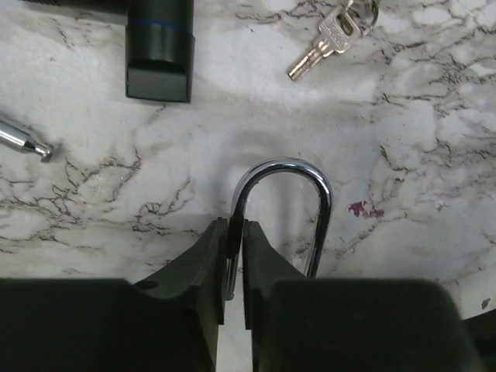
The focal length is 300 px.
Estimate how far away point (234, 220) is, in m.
0.14
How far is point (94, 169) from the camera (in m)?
0.13
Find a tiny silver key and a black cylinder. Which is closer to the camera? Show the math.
Tiny silver key: at (325, 46), depth ≈ 14.5 cm
Black cylinder: at (159, 46), depth ≈ 10.7 cm
Compare the depths: 10.7 < 14.5
Closer to the camera: black cylinder
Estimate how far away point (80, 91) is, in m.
0.12
